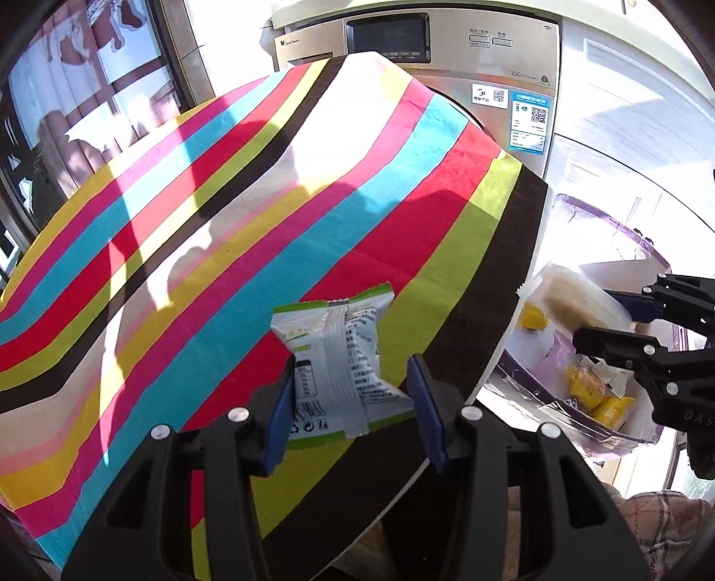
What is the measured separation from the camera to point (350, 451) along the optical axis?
153mm

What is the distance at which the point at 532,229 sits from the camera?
0.798 ft

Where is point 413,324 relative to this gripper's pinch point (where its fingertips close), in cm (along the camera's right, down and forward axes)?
(4.2, -1.2, 7.1)

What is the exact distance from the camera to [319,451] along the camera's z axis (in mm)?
155

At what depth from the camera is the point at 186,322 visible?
0.241 meters

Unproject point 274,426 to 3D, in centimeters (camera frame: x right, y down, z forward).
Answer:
(-2.5, 4.0, 7.4)

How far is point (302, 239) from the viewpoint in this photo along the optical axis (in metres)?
0.283

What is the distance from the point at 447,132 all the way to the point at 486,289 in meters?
0.280

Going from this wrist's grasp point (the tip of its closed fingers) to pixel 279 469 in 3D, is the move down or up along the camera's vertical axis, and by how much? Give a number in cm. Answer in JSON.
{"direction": "down", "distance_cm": 8.0}

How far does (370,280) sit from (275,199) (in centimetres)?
20.6

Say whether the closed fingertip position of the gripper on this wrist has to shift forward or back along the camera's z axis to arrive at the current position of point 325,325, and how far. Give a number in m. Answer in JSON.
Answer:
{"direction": "back", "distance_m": 0.024}

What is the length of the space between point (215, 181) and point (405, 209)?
0.324m

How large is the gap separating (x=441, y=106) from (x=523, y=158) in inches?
7.01

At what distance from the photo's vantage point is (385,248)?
0.255m

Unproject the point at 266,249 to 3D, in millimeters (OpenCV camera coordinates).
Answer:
(-98, -49, 285)

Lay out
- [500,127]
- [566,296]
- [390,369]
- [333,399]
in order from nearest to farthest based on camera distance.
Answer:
[333,399] < [566,296] < [390,369] < [500,127]

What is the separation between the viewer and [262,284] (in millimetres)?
252

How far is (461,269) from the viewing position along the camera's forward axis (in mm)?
226

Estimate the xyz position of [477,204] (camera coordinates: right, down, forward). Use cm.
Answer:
(13.6, -10.1, 27.7)

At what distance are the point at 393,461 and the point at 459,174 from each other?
1.089 ft

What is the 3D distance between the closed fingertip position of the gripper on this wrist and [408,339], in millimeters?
75

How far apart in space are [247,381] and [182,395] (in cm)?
6.8

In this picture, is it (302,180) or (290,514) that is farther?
(302,180)

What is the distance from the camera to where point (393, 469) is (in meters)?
0.143

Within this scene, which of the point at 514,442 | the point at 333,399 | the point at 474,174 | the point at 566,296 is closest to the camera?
the point at 514,442
